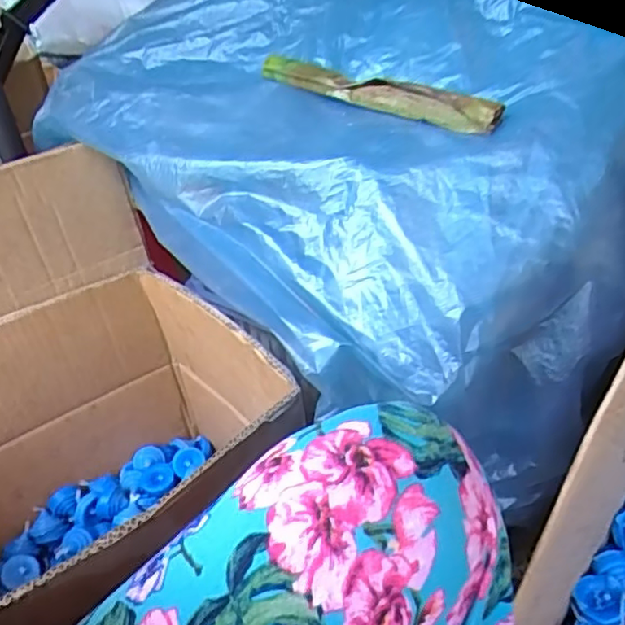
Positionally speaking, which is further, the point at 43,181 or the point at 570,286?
the point at 43,181

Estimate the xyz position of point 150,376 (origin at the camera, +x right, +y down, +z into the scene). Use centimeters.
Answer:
(-17.9, 7.1, 67.7)

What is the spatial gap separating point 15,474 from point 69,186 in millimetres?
310

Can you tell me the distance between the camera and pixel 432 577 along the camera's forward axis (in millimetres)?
219

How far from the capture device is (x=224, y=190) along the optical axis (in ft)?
1.391

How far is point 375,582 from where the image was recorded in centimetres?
21.4

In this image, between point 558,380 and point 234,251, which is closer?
point 558,380

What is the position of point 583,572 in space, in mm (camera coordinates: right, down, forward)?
(212, 204, 480)

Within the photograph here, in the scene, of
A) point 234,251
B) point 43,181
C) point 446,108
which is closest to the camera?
point 446,108

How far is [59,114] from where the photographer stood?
555 millimetres

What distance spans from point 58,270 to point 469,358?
1.321 ft

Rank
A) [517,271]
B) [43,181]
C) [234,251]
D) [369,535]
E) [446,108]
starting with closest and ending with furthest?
[369,535]
[517,271]
[446,108]
[234,251]
[43,181]

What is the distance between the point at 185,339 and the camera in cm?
61.8

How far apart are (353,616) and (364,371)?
159mm

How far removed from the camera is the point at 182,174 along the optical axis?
0.439 meters

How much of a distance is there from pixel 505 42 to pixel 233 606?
0.389 metres

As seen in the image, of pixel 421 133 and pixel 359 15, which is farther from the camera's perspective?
pixel 359 15

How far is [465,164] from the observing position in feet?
1.186

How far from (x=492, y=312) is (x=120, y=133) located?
340mm

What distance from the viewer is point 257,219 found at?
0.411 m

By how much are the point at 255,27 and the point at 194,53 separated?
0.057 metres

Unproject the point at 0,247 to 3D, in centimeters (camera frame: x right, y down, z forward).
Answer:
(-28.1, -5.8, 55.1)

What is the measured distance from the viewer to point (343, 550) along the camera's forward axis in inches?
8.50
